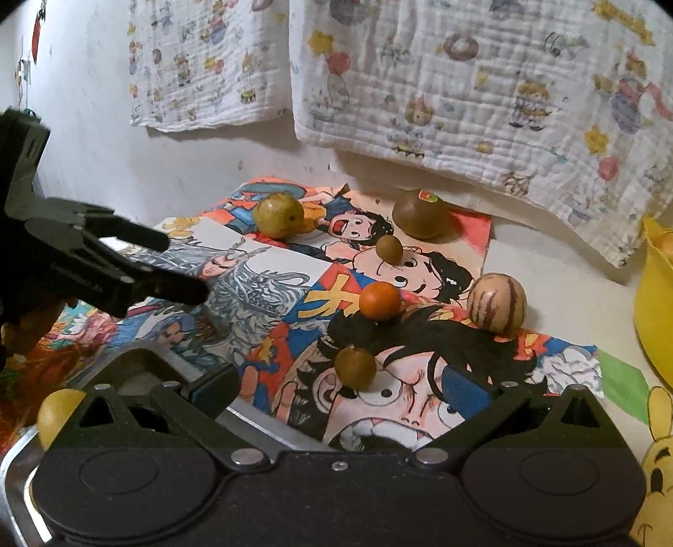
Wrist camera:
Question: How far is the spot at pixel column 382, row 431 located from the spot at pixel column 355, row 158, in cm?
Answer: Close to 31.6 centimeters.

Question: From where this photo was taken, how far away is the spot at pixel column 418, row 135, in cm?
Answer: 31.0 centimeters.

Question: Which object lies further away from the lens, the spot at pixel column 477, row 243 or the spot at pixel column 382, row 431?
Answer: The spot at pixel column 477, row 243 sits farther back.

Question: Work out how far the spot at pixel column 314, row 252 is from the camera's viewpoint. In cm, please.
Answer: It's about 33.4 centimeters away.

Question: What depth does the camera see the spot at pixel column 336, row 386 at, in cm?
Answer: 20.5 centimeters or so.

Question: The spot at pixel column 355, row 158 is less than 70 centimeters from camera, true? Return a boolean.
Answer: True

